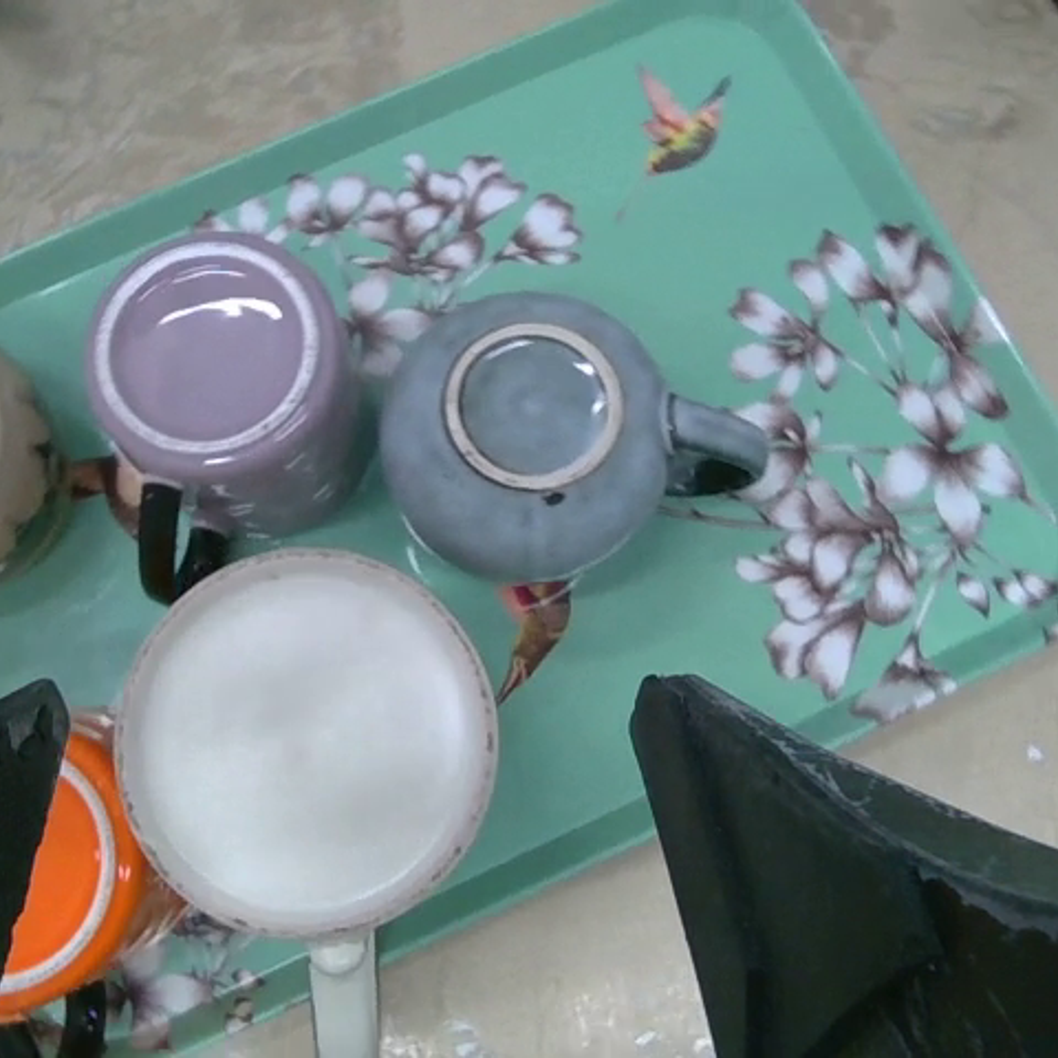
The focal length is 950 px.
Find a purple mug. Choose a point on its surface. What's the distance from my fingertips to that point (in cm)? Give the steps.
Where the fingertips would meet: at (369, 698), depth ~ 14.8 cm
Purple mug: at (225, 386), depth ~ 29.0 cm
Forward = object depth - fingertip depth = 29.0 - 14.8 = 14.2 cm
Right of the fingertips ~ -5.2 cm
Down from the fingertips ~ -7.1 cm
Total distance = sqrt(forward**2 + right**2 + down**2) = sqrt(14.2**2 + (-5.2)**2 + (-7.1)**2) = 16.7 cm
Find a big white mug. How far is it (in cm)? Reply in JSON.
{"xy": [309, 746], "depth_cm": 24.6}
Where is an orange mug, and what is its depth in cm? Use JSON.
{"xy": [67, 871], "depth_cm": 26.3}
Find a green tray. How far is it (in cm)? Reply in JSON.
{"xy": [992, 519], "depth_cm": 36.3}
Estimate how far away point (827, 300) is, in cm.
38.2
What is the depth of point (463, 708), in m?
0.25
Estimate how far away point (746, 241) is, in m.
0.39
